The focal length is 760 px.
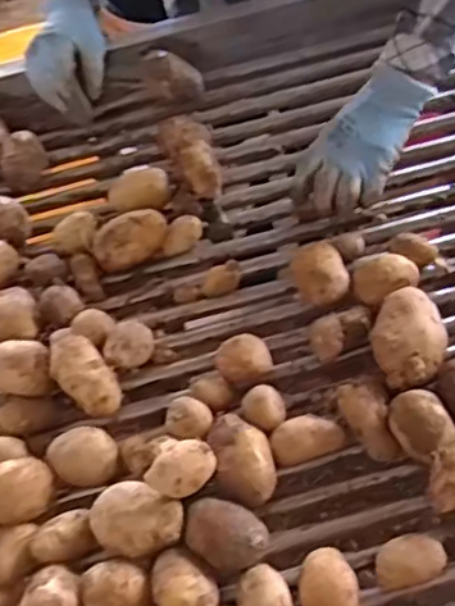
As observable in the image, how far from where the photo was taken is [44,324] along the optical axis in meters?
0.79

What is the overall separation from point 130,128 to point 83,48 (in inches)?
4.37

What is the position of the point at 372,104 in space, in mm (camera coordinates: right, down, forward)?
(148, -200, 773)

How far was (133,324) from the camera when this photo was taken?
77.9 cm

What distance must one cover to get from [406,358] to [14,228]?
464 millimetres

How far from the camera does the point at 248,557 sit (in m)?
0.60

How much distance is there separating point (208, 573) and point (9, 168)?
0.54 m

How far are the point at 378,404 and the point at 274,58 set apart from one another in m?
0.58

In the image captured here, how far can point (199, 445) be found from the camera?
0.64 m

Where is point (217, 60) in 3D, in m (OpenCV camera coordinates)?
(-0.009, -0.313, 1.028)

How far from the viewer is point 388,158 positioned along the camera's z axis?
0.77 meters

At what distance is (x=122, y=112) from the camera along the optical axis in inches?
40.07

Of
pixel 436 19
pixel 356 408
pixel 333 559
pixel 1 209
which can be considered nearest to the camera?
pixel 333 559

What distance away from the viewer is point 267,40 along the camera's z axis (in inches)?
40.77

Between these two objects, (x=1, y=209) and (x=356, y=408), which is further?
(x=1, y=209)

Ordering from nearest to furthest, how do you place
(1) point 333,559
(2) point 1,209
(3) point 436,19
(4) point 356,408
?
1. (1) point 333,559
2. (4) point 356,408
3. (3) point 436,19
4. (2) point 1,209

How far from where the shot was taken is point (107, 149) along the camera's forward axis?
39.88 inches

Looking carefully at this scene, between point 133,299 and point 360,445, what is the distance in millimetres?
302

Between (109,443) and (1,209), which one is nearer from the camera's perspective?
(109,443)

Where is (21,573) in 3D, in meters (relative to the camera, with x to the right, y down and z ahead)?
(-0.173, 0.231, 0.656)

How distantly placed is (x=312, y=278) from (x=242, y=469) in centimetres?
21.0

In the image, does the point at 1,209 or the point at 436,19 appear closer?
the point at 436,19

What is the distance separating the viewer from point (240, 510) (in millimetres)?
617
